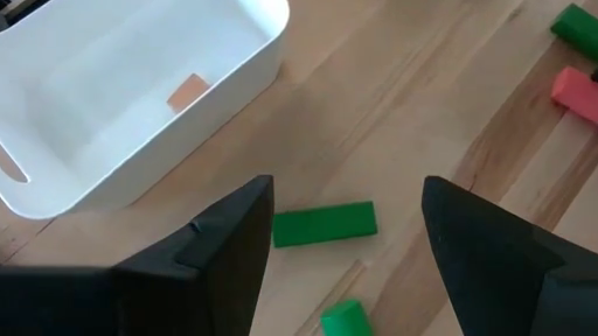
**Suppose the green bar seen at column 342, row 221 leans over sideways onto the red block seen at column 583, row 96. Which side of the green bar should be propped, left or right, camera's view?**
right

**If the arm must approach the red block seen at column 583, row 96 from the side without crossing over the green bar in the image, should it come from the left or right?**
right

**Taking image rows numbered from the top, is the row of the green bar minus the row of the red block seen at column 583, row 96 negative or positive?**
positive

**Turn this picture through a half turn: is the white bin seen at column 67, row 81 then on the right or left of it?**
right

